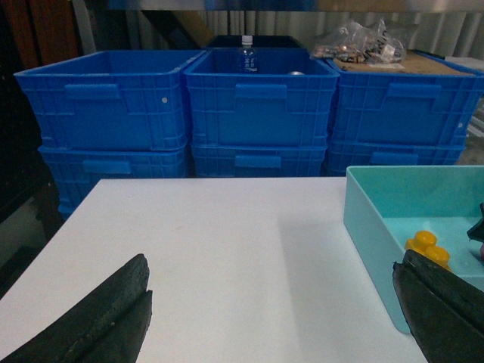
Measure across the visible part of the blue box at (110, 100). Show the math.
Physical size: about 30.9 cm
Opposite edges: (29, 100), (188, 100)
Size in pixels = 188 - 29 = 159 px
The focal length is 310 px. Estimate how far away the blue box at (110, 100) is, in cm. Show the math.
Depth = focal length * physical size / size in pixels = 310 * 30.9 / 159 = 60.2 cm
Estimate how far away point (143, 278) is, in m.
0.095
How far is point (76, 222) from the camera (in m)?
0.524
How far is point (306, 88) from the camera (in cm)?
60.9
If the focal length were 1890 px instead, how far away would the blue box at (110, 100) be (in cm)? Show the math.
Depth = focal length * physical size / size in pixels = 1890 * 30.9 / 159 = 367.3 cm
